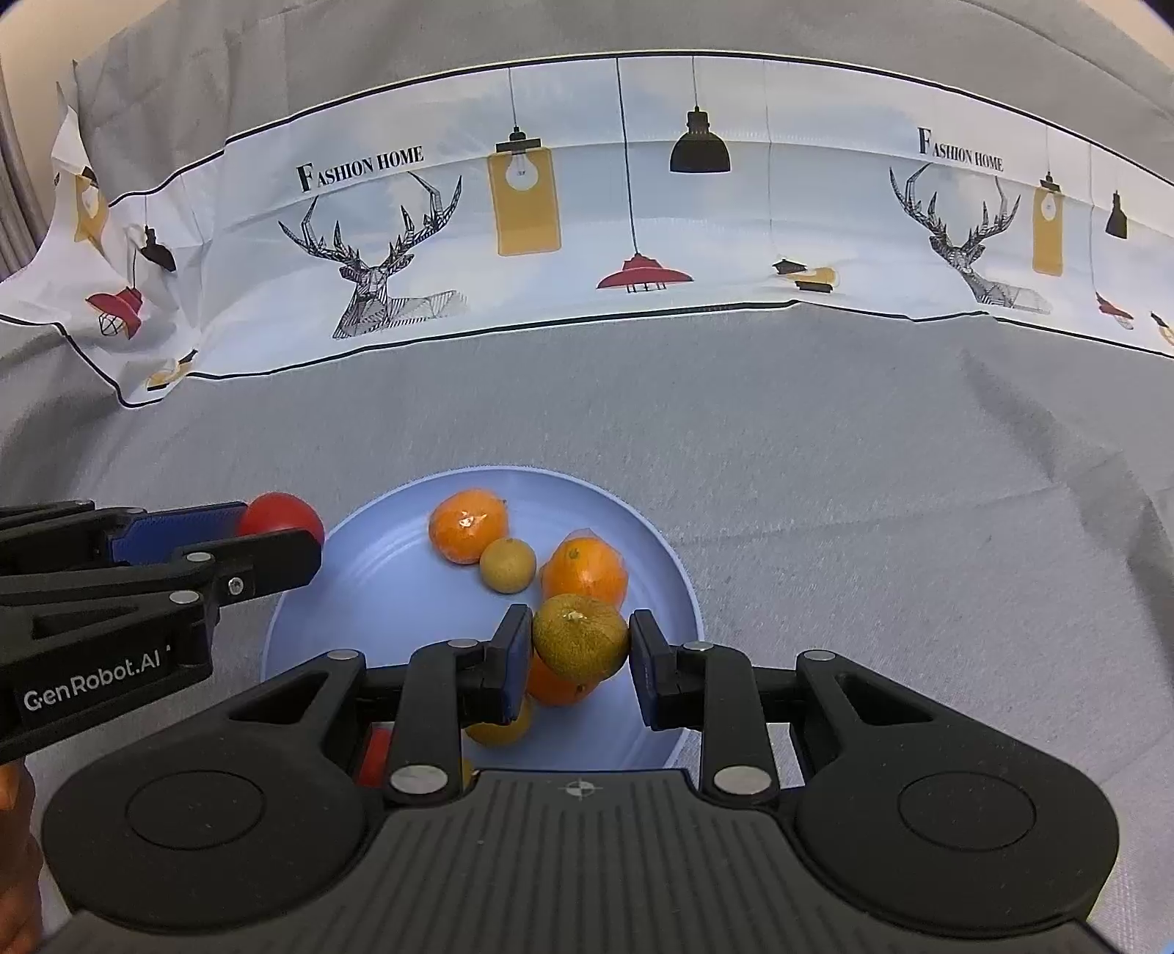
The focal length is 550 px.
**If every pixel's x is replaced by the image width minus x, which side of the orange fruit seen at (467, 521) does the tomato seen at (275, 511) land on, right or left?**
right

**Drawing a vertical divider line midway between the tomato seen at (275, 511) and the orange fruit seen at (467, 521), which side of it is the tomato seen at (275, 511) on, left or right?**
left

